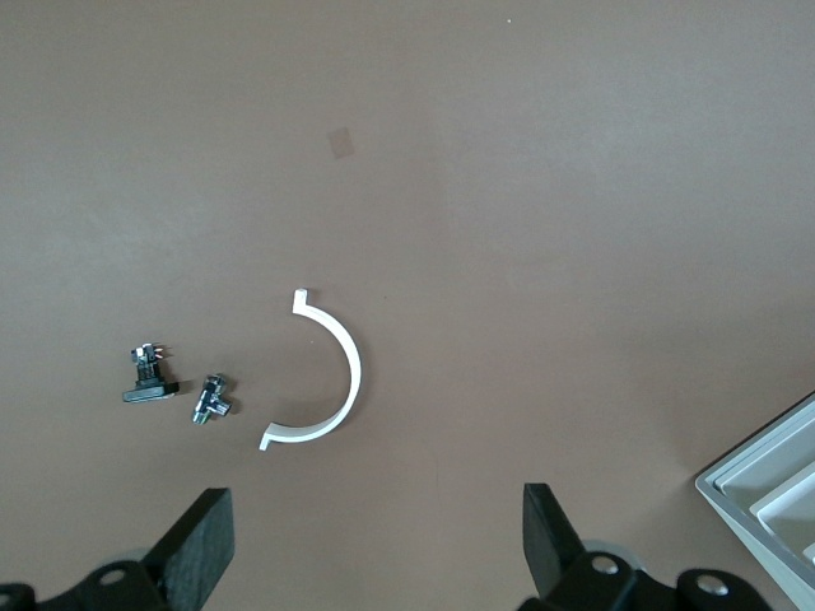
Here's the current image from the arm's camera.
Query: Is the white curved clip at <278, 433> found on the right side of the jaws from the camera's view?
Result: No.
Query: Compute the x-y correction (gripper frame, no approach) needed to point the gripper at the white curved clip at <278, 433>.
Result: 14.6 cm left, then 11.6 cm down.
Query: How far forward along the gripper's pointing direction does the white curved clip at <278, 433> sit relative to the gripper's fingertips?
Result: Around 40.0 cm.
